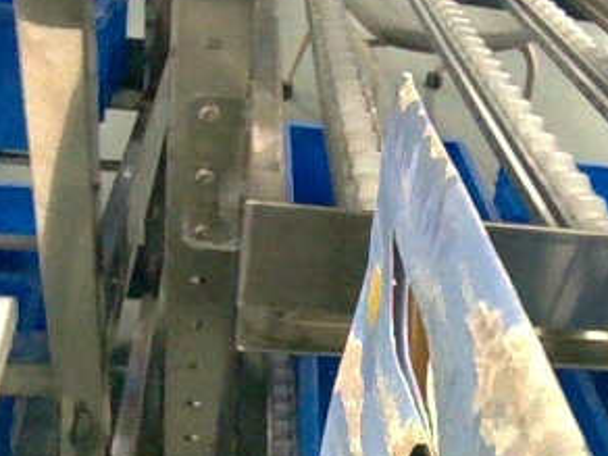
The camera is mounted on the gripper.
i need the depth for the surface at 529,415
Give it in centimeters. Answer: 6.8 cm
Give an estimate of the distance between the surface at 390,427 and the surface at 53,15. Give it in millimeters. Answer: 442 mm
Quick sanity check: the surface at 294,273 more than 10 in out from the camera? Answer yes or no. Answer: yes
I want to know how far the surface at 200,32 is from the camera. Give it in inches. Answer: 20.5 in
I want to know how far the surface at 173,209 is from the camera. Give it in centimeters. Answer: 58.8 cm
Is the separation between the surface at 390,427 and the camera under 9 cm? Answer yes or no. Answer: no
